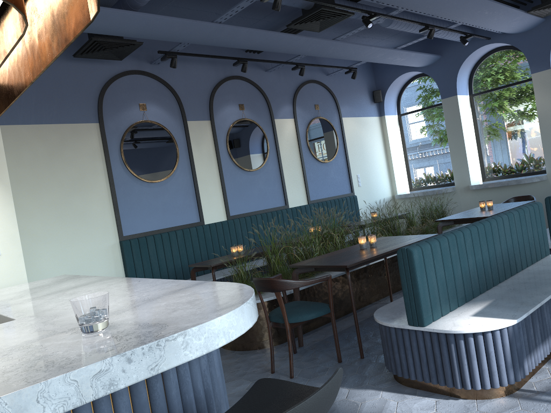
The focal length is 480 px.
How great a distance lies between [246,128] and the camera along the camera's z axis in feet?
25.1

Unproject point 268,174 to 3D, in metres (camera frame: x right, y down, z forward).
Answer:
(-0.12, -0.53, 7.88)

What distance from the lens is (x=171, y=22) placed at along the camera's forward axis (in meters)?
5.16

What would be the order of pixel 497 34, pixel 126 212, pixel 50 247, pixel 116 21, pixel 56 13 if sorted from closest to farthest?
pixel 56 13 → pixel 116 21 → pixel 50 247 → pixel 126 212 → pixel 497 34

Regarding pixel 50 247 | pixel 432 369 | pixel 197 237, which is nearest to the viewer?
pixel 432 369

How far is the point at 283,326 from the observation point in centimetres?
375

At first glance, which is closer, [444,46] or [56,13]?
[56,13]

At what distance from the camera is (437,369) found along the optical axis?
9.64 feet

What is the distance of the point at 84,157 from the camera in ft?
19.4

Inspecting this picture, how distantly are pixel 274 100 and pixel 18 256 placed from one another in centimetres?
522

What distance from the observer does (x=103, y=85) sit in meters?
6.16

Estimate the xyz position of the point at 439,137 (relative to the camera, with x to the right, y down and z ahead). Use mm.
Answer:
(3354, -1400, 9735)

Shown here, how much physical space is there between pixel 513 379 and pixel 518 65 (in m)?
7.25

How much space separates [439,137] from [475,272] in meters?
6.87

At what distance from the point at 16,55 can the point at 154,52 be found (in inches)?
169

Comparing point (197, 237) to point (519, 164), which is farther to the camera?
point (519, 164)

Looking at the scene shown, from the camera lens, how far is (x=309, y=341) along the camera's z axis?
4486 mm

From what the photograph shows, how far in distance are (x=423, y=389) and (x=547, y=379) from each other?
2.46ft

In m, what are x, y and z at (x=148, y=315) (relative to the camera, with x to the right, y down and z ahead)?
(-0.40, 0.34, 1.50)

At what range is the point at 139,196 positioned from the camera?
6342 millimetres

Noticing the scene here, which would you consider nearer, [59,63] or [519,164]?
[59,63]

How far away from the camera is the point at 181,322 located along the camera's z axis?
133 centimetres

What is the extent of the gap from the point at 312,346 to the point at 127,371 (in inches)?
134
